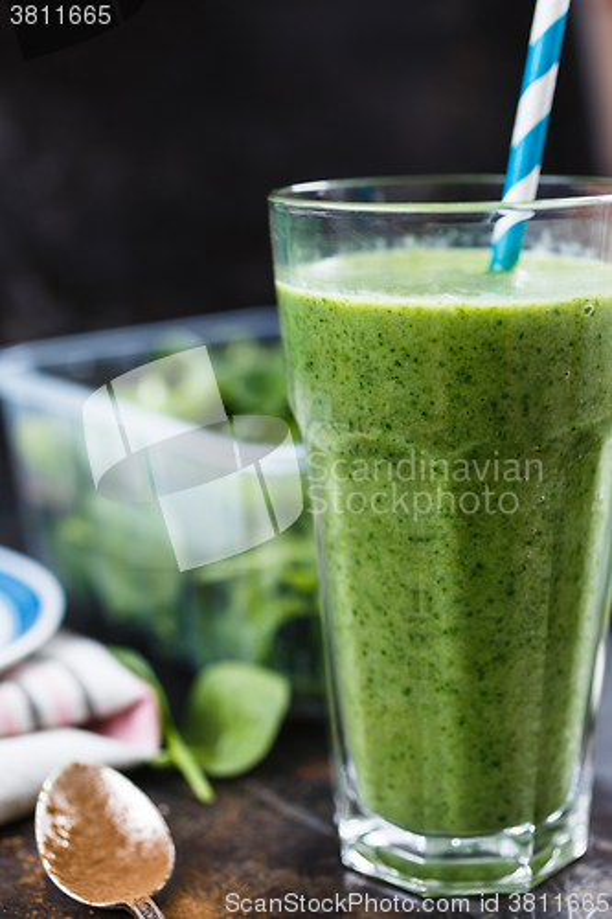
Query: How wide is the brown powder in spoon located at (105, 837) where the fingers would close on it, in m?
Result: 0.035 m
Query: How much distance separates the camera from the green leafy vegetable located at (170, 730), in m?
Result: 0.400 m
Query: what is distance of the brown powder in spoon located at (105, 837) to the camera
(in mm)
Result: 353 mm
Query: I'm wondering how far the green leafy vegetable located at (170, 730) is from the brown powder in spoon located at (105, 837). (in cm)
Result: 5.1 cm
